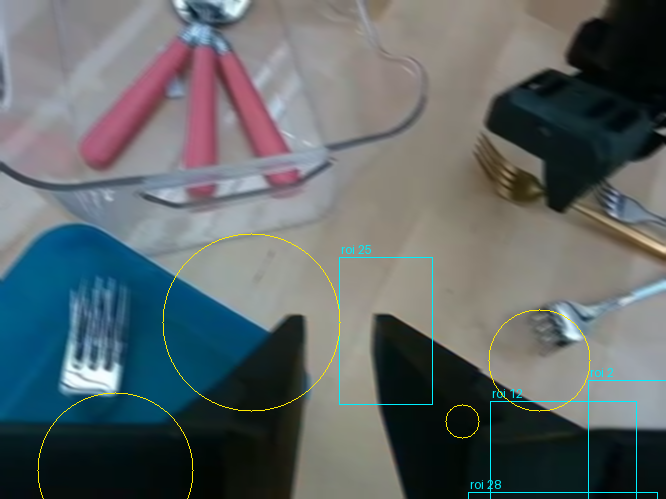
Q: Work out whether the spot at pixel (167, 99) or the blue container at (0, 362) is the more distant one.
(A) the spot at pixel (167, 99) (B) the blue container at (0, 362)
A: A
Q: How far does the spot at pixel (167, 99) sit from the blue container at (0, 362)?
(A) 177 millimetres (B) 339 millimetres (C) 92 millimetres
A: A
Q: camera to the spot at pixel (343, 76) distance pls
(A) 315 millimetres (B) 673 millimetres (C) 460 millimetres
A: A
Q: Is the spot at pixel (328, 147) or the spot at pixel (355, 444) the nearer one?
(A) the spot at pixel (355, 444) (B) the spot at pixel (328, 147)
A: B
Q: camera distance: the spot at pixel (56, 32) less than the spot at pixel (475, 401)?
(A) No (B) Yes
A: A
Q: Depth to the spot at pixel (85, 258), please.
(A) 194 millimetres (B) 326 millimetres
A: A
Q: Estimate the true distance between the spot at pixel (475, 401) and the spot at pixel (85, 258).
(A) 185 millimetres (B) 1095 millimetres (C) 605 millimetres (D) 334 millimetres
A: A
